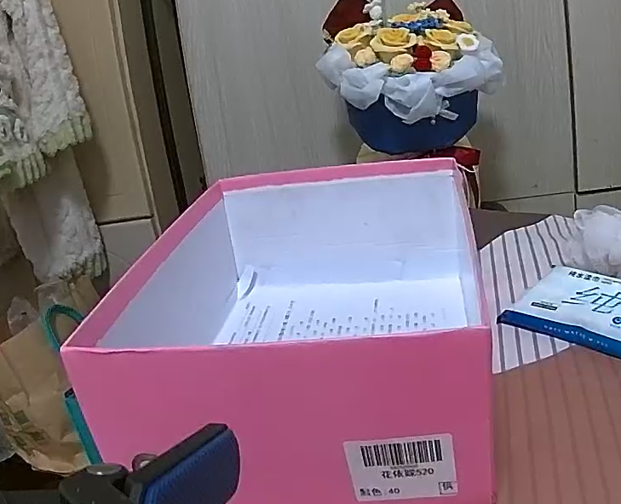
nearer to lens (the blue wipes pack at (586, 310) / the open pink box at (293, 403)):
the open pink box
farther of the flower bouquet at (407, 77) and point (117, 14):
point (117, 14)
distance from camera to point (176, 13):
109.0 cm
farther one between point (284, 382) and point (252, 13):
point (252, 13)
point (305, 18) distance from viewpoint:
107.5 cm
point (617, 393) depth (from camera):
35.3 cm
